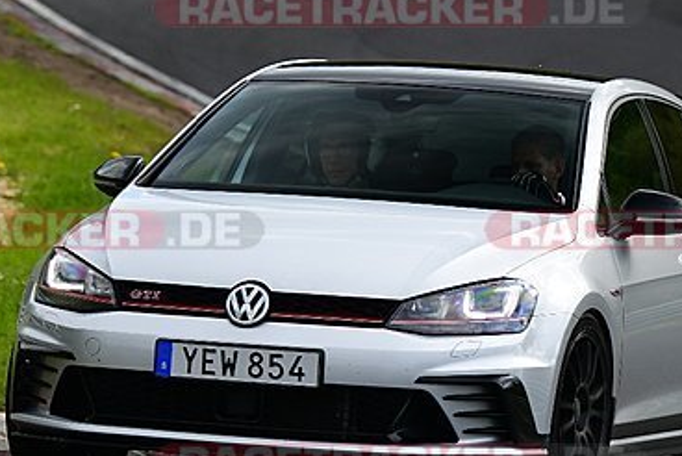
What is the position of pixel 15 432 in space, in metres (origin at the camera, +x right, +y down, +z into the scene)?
(-1.08, 0.68, 17.69)

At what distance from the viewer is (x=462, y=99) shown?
19.7 meters

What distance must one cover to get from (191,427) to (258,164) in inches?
97.2

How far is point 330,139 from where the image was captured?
19.4 m

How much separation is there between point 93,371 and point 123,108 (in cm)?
2306

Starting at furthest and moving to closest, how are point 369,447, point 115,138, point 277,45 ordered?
1. point 277,45
2. point 115,138
3. point 369,447

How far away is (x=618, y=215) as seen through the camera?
19149 millimetres

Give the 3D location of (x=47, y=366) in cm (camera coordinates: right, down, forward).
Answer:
(-96, 45, 1751)

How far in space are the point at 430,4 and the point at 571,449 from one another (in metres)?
36.5

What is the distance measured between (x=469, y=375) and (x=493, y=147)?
240 cm

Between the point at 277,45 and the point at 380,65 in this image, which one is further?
the point at 277,45

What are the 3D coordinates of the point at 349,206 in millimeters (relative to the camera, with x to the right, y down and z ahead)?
(29, -74, 18393)

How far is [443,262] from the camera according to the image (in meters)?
17.4

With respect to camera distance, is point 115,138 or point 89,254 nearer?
point 89,254

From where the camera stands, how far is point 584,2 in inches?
2260

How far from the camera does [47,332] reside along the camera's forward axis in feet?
57.5

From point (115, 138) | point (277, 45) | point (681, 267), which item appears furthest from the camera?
point (277, 45)

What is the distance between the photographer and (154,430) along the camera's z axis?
674 inches

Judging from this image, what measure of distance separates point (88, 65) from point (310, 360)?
2675cm

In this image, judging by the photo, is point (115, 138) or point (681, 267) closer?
point (681, 267)

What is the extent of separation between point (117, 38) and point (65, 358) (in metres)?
29.7

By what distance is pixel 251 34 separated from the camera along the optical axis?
162 feet

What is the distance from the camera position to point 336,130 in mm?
19490
